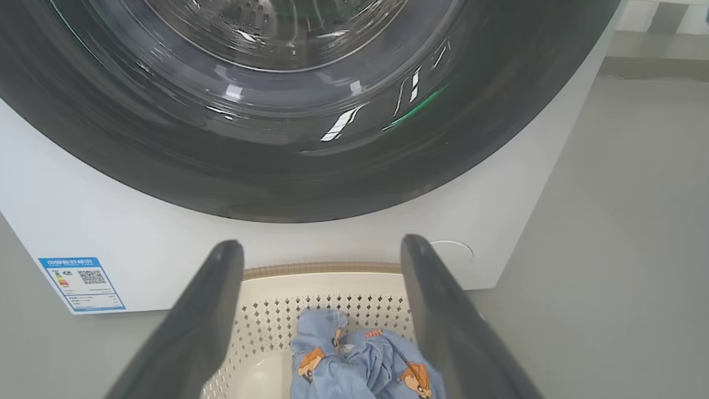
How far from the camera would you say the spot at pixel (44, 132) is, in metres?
0.311 metres from the camera.
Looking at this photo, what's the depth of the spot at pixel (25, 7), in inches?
The spot at pixel (25, 7) sits about 10.3 inches away.
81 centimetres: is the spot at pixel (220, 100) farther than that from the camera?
No.
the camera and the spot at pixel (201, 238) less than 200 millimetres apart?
No.
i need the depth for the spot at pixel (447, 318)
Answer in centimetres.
Close to 7.7 centimetres.
